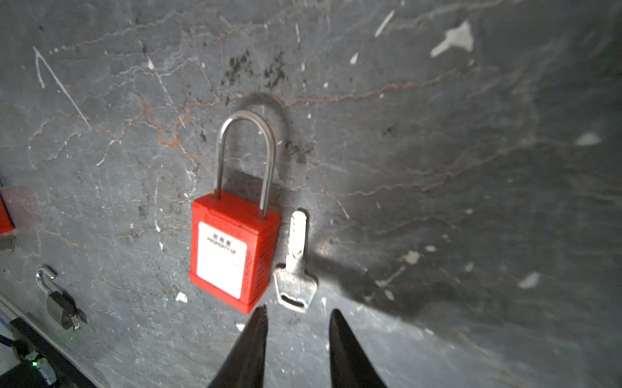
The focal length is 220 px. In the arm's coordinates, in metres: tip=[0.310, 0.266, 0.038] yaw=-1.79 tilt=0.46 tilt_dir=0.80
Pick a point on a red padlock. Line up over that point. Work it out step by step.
Red padlock: pixel (232, 255)
Going straight down, the gripper lands at: (309, 290)
Error right in the picture ≈ -0.031 m
Error up in the picture ≈ 0.022 m
Picture right, in the arm's axes = (cos(yaw), sin(yaw)) = (cos(-1.79), sin(-1.79)) = (-0.217, -0.976)
Picture up, in the arm's axes = (-sin(yaw), cos(yaw)) = (0.976, -0.217)
Move = error right · picture right + error up · picture up = -0.031 · (-0.217, -0.976) + 0.022 · (0.976, -0.217) = (0.028, 0.025) m
Target = tip + move = (0.310, 0.266) + (0.028, 0.025) = (0.338, 0.291) m
Length of the move = √(0.028² + 0.025²) = 0.038 m
Already lined up (within 0.02 m)? 0.038 ≥ 0.02, so no
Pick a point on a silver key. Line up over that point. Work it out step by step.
Silver key: pixel (295, 268)
Going straight down, the gripper lands at: (309, 290)
Error right in the picture ≈ -0.007 m
Error up in the picture ≈ 0.010 m
Picture right, in the arm's axes = (cos(yaw), sin(yaw)) = (cos(-1.79), sin(-1.79)) = (-0.217, -0.976)
Picture up, in the arm's axes = (-sin(yaw), cos(yaw)) = (0.976, -0.217)
Move = error right · picture right + error up · picture up = -0.007 · (-0.217, -0.976) + 0.010 · (0.976, -0.217) = (0.011, 0.005) m
Target = tip + move = (0.310, 0.266) + (0.011, 0.005) = (0.321, 0.271) m
Length of the move = √(0.011² + 0.005²) = 0.012 m
Already lined up (within 0.02 m)? 0.012 < 0.02, so yes
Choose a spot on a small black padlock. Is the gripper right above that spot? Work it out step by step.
Small black padlock: pixel (62, 302)
Going straight down, the gripper lands at: (309, 290)
Error right in the picture ≈ -0.275 m
Error up in the picture ≈ -0.089 m
Picture right, in the arm's axes = (cos(yaw), sin(yaw)) = (cos(-1.79), sin(-1.79)) = (-0.217, -0.976)
Picture up, in the arm's axes = (-sin(yaw), cos(yaw)) = (0.976, -0.217)
Move = error right · picture right + error up · picture up = -0.275 · (-0.217, -0.976) + (-0.089) · (0.976, -0.217) = (-0.027, 0.288) m
Target = tip + move = (0.310, 0.266) + (-0.027, 0.288) = (0.283, 0.554) m
Length of the move = √((-0.027)² + 0.288²) = 0.289 m
Lined up (within 0.02 m)? 0.289 ≥ 0.02, so no
